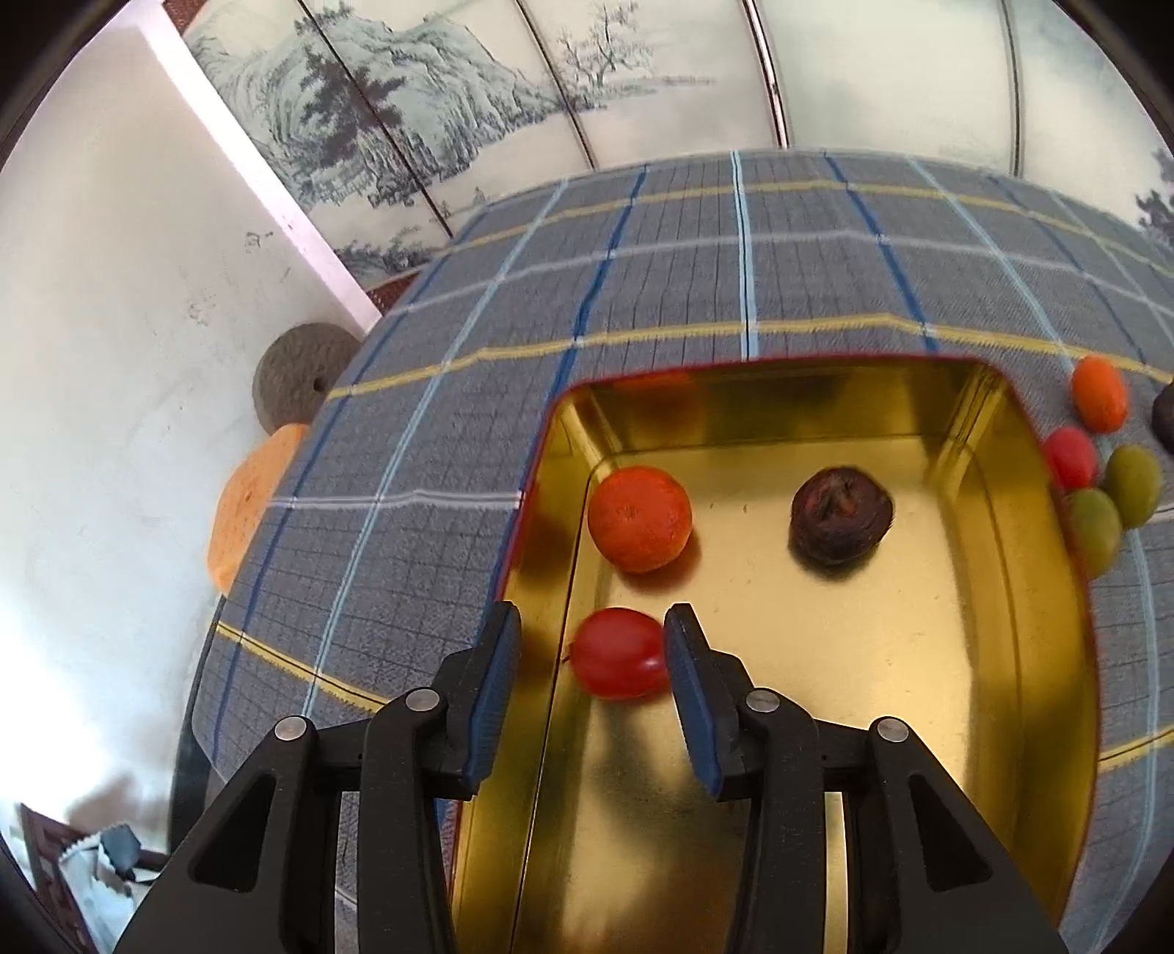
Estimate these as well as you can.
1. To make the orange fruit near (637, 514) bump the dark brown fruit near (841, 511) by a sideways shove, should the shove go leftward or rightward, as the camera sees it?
Rightward.
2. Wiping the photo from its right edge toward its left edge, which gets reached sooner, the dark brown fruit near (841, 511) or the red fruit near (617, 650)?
The dark brown fruit.
